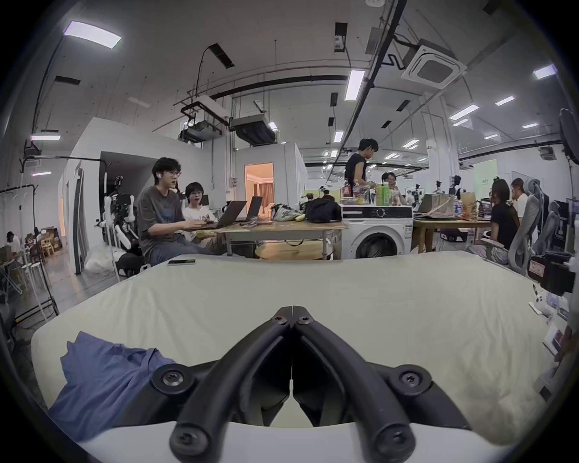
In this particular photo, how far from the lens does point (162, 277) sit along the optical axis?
0.626 m

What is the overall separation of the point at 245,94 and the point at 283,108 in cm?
187.8

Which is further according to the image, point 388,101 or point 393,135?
point 393,135

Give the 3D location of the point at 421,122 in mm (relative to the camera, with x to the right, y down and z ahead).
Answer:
(5156, -4307, 4510)

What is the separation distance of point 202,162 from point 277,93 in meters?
3.730

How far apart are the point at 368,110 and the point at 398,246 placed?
771.8cm

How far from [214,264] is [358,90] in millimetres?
4272

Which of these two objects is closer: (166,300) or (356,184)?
(166,300)

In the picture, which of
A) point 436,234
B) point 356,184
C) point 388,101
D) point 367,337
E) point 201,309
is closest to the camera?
point 367,337

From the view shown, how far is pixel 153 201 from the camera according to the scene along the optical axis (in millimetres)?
1038

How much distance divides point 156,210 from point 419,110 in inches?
295.23

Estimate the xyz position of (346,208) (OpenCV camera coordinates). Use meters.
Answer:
(0.403, -0.167, 1.174)

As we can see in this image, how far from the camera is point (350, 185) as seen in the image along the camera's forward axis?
63.37 inches

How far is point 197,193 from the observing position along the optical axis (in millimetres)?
1673

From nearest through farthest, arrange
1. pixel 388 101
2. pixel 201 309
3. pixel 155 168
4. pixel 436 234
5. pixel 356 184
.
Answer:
pixel 201 309, pixel 155 168, pixel 356 184, pixel 436 234, pixel 388 101

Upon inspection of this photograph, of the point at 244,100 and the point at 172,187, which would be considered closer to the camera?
the point at 172,187

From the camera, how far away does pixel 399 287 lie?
1.728ft

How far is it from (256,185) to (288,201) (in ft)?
5.383

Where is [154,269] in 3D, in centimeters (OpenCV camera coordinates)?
(-72.1, 19.8, 71.7)

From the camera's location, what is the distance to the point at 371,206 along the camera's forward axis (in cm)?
113.6

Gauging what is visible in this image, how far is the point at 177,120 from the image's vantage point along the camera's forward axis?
13.630 feet

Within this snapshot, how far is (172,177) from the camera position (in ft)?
3.643

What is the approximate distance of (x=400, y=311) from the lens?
0.393 metres
